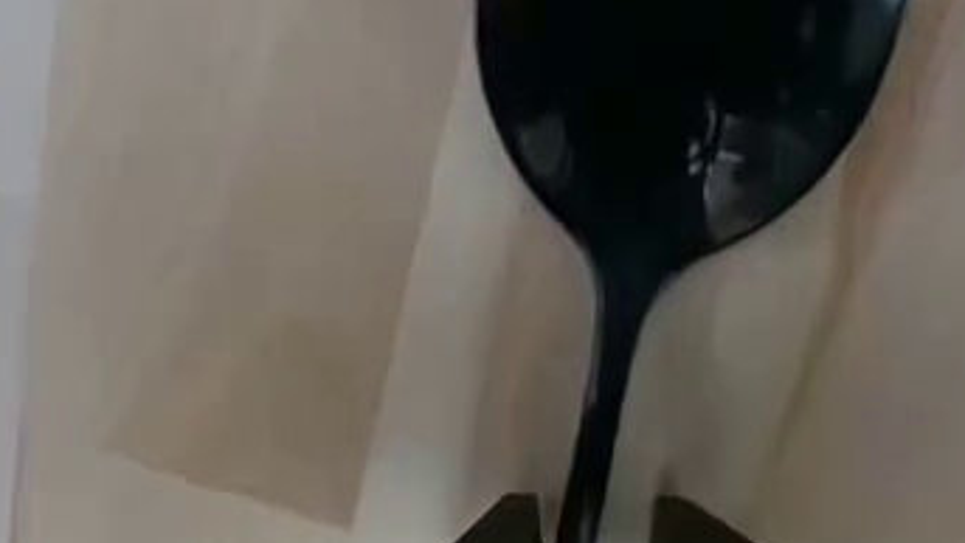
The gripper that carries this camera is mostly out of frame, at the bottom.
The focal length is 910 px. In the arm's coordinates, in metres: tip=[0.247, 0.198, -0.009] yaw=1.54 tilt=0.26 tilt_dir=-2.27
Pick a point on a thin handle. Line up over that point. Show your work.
Thin handle: at (586, 465)
Where the gripper would land: (593, 538)
Error right in the image ≈ 0.000 m
Error up in the image ≈ 0.009 m
Image right, in the arm's axes = (cos(yaw), sin(yaw)) = (cos(1.54), sin(1.54)) = (0.031, 1.000)
Image up, in the arm's axes = (-sin(yaw), cos(yaw)) = (-1.000, 0.031)
Move = error right × image right + error up × image up = 0.000 × (0.031, 1.000) + 0.009 × (-1.000, 0.031) = (-0.009, 0.000) m
New position = tip + move = (0.247, 0.198) + (-0.009, 0.000) = (0.238, 0.198) m
Distance to move = √((-0.009)² + 0.000²) = 0.009 m
Lined up already (within 0.02 m)? 0.009 < 0.02, so yes
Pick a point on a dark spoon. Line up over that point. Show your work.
Dark spoon: at (696, 37)
Where the gripper would land: (593, 538)
Error right in the image ≈ 0.010 m
Error up in the image ≈ 0.056 m
Image right, in the arm's axes = (cos(yaw), sin(yaw)) = (cos(1.54), sin(1.54)) = (0.031, 1.000)
Image up, in the arm's axes = (-sin(yaw), cos(yaw)) = (-1.000, 0.031)
Move = error right × image right + error up × image up = 0.010 × (0.031, 1.000) + 0.056 × (-1.000, 0.031) = (-0.056, 0.012) m
New position = tip + move = (0.247, 0.198) + (-0.056, 0.012) = (0.191, 0.210) m
Distance to move = √((-0.056)² + 0.012²) = 0.057 m
Lined up already (within 0.02 m)? 0.057 ≥ 0.02, so no
